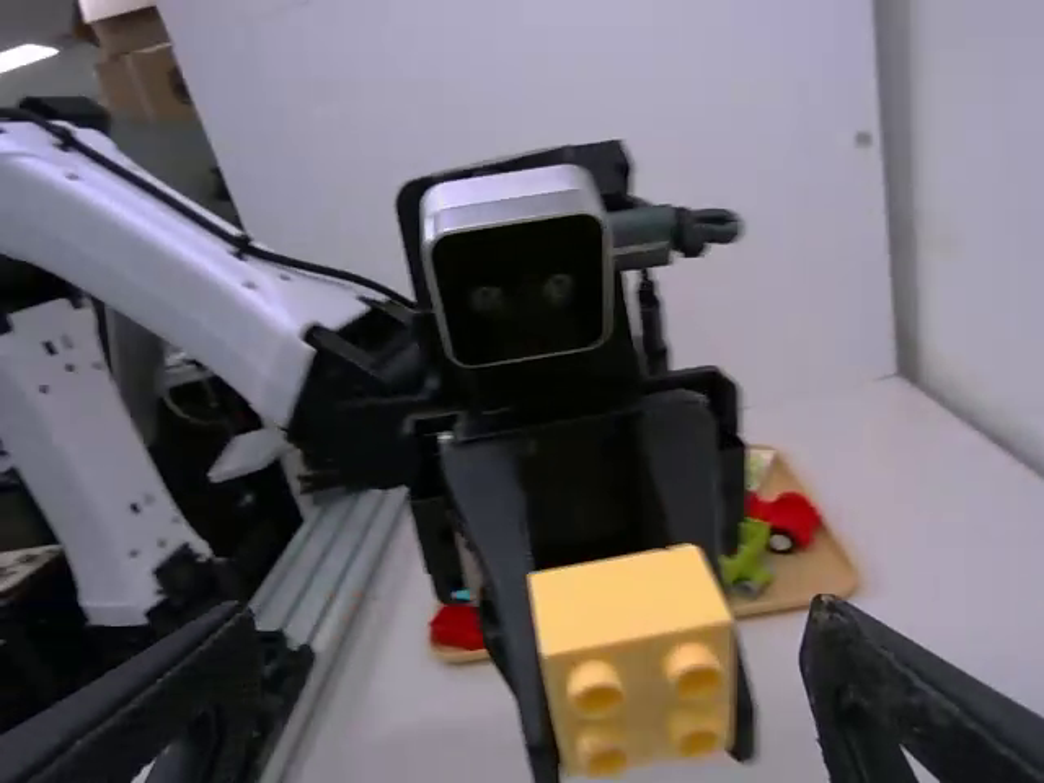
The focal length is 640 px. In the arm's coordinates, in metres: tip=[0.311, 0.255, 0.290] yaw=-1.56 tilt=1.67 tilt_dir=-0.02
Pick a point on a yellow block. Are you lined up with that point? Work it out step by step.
Yellow block: pixel (637, 653)
Spot straight below the gripper: (549, 701)
Error right in the image ≈ 0.015 m
Error up in the image ≈ 0.005 m
Image right, in the arm's axes = (cos(yaw), sin(yaw)) = (cos(-1.56), sin(-1.56)) = (0.011, -1.000)
Image up, in the arm's axes = (-sin(yaw), cos(yaw)) = (1.000, 0.011)
Move = error right × image right + error up × image up = 0.015 × (0.011, -1.000) + 0.005 × (1.000, 0.011) = (0.005, -0.015) m
Goal = tip + move = (0.311, 0.255) + (0.005, -0.015) = (0.316, 0.240) m
Length of the move = √(0.005² + (-0.015)²) = 0.016 m
Lined up (within 0.02 m)? 0.016 < 0.02, so yes
